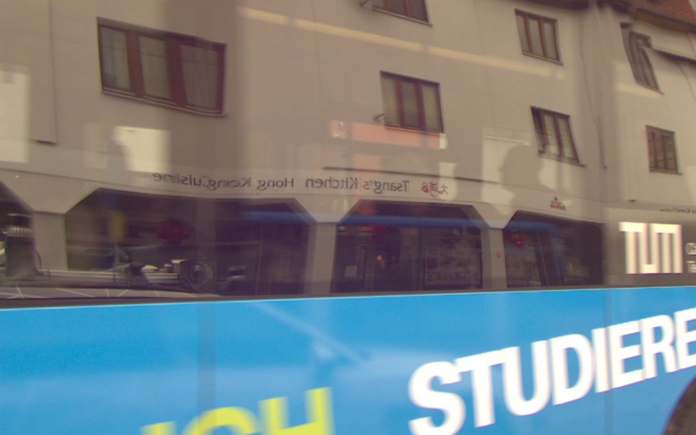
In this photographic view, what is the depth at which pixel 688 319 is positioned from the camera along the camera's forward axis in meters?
2.84

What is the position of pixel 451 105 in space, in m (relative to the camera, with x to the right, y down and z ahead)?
(0.77, -0.81, 5.10)

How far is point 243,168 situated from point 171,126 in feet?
3.54

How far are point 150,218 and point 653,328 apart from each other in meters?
2.83

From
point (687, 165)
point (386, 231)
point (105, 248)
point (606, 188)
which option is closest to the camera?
point (105, 248)

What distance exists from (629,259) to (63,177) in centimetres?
261

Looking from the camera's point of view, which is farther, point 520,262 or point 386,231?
point 520,262

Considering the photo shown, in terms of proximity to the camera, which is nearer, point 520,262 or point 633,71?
point 520,262

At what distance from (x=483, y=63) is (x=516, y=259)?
6.45 feet

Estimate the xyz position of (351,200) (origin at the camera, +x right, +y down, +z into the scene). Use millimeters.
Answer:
(11, -79, 3246)

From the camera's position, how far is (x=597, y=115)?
17.9 ft

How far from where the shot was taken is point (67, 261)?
213 centimetres

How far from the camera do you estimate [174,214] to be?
13.4ft

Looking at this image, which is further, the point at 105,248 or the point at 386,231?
the point at 386,231

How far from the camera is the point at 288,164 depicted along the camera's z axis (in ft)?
9.27

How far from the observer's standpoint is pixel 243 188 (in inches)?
136

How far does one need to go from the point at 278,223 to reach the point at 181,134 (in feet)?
5.38

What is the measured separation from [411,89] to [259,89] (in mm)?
2306

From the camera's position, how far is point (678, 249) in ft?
9.66

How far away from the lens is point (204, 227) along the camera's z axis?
3.39 meters

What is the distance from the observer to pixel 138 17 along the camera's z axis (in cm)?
256

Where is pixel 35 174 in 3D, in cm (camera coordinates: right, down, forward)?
(-78, -10, 167)

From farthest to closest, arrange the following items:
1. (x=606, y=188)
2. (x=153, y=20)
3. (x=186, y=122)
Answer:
(x=186, y=122), (x=606, y=188), (x=153, y=20)
